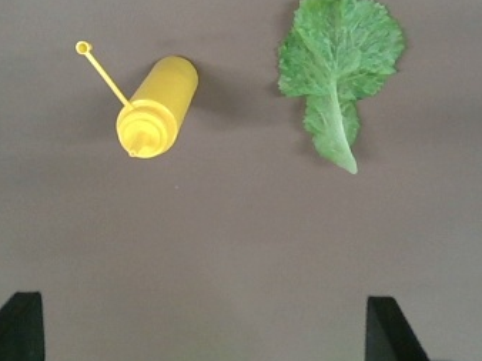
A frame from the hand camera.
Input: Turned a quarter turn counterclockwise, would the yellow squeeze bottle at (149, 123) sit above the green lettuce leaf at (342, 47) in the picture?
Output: no
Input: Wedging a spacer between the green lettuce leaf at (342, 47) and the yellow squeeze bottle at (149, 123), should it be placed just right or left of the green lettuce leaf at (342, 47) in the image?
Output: left
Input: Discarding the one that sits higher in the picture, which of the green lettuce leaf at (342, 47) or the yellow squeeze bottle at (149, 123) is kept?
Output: the yellow squeeze bottle
